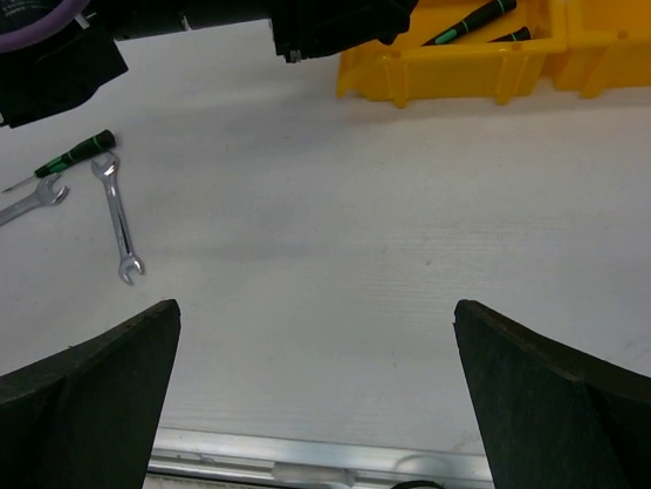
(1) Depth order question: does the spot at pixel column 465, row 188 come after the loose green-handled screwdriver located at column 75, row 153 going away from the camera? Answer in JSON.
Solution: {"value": false}
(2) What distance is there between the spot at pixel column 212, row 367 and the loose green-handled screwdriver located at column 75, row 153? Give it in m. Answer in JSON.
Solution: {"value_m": 0.273}
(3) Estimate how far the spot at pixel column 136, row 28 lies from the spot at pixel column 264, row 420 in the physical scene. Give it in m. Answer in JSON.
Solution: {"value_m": 0.305}
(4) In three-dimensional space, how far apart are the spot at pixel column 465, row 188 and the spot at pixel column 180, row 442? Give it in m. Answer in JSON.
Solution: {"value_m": 0.329}
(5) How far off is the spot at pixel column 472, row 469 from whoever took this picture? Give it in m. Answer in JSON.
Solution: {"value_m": 0.344}
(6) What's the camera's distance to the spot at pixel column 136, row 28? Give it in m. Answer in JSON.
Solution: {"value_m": 0.273}
